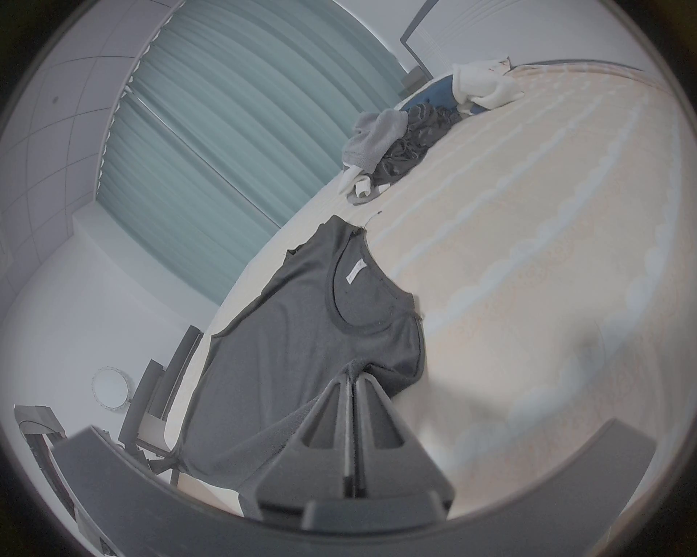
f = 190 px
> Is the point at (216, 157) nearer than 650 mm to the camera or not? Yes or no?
no
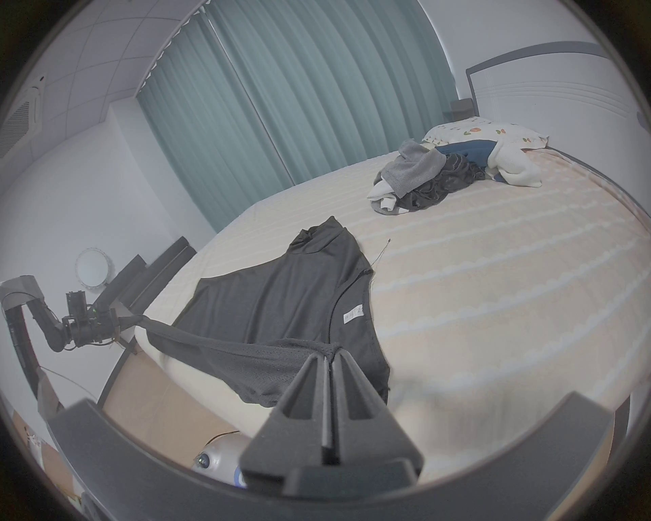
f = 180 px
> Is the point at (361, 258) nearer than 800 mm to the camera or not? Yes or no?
yes
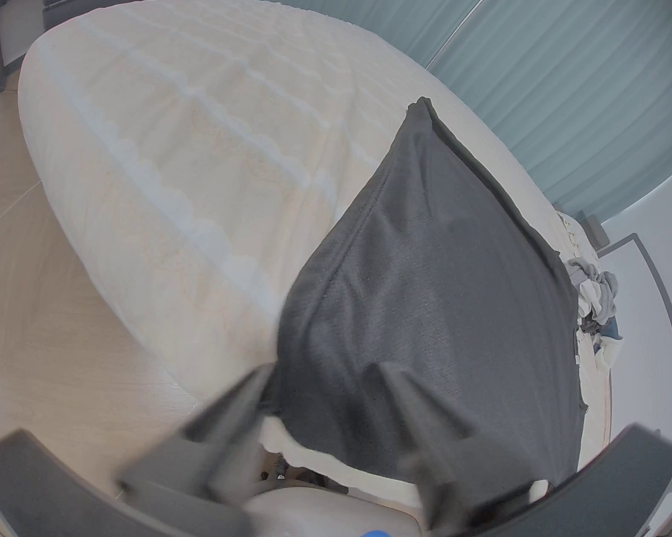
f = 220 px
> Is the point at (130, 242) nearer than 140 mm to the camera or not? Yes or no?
yes
